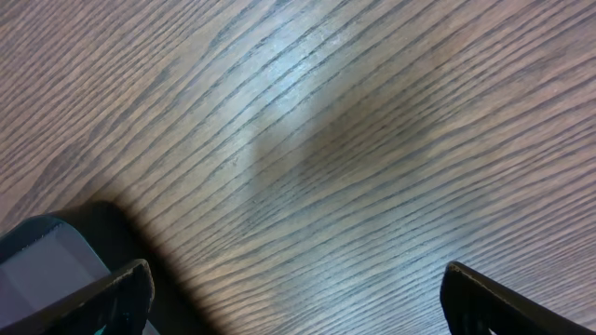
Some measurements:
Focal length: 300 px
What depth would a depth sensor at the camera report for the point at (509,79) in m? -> 0.168
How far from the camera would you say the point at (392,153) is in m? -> 0.185
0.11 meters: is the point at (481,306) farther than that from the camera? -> No
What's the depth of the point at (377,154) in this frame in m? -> 0.186
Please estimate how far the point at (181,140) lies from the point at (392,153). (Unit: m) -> 0.135
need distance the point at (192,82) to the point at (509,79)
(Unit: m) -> 0.185
